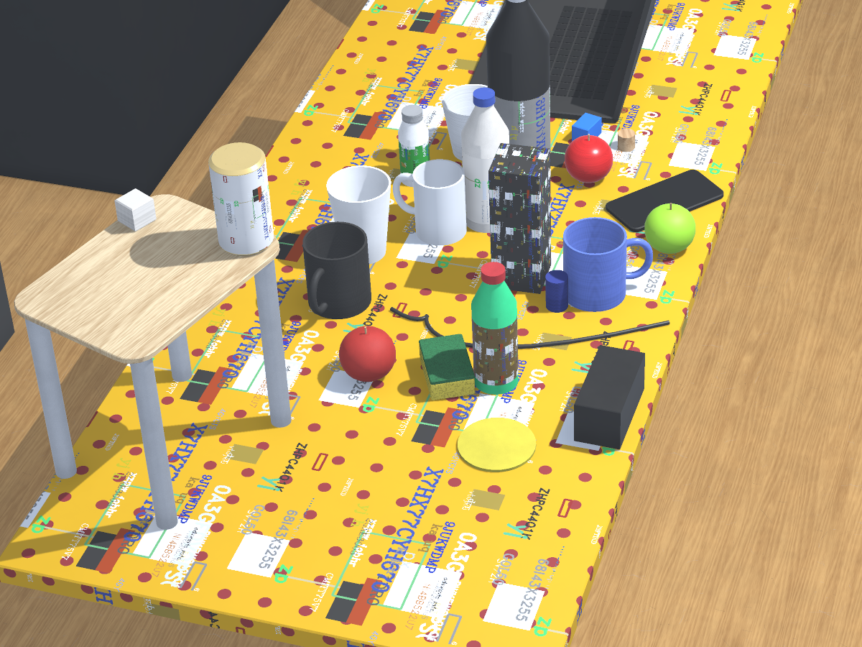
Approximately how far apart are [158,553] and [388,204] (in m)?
0.639

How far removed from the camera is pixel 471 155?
2962mm

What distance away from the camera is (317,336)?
9.415 ft

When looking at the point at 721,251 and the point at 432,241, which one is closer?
the point at 432,241

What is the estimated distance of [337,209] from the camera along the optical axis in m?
2.931

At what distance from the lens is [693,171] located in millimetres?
3118

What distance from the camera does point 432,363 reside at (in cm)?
276.4

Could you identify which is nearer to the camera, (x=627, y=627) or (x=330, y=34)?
(x=627, y=627)

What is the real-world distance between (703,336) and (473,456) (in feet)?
4.600

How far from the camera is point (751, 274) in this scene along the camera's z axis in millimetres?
4126

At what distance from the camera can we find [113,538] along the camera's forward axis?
2.583 metres

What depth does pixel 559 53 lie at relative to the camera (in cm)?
337.5

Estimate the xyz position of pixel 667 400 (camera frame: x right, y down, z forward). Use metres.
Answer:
(0.421, 0.136, 3.850)

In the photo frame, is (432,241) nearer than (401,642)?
No

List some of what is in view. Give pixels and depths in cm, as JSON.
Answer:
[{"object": "can", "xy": [241, 198], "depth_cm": 250.1}]

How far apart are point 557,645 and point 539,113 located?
89.9 centimetres

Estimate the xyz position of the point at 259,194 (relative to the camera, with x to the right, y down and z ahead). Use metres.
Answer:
(-0.199, -0.150, 2.510)

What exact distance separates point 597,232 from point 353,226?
1.072 ft
